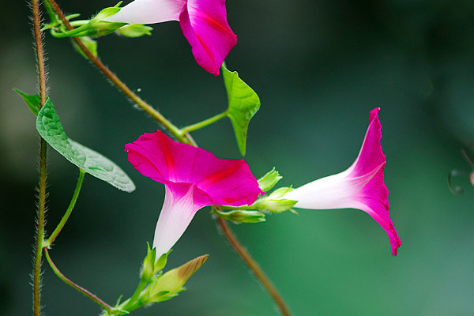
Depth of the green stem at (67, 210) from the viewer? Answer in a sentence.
The green stem at (67, 210) sits about 8.6 inches away.
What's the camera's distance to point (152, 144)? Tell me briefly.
About 7.6 inches.
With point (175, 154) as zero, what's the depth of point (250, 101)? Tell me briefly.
Close to 2.5 inches.
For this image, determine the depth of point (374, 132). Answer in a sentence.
It's about 8.6 inches away.
